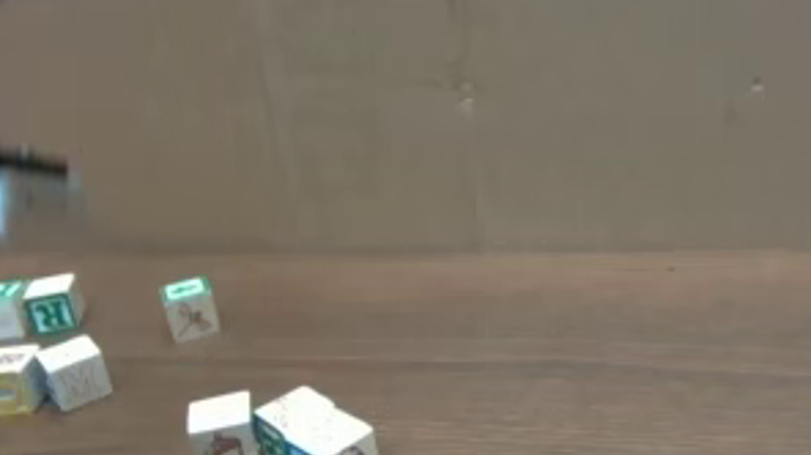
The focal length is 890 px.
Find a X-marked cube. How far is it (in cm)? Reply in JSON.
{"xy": [4, 371], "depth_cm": 50.3}
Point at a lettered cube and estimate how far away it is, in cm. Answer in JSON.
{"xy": [187, 297], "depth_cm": 56.8}
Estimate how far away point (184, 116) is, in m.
0.68
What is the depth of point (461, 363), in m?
0.51
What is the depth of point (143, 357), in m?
0.56
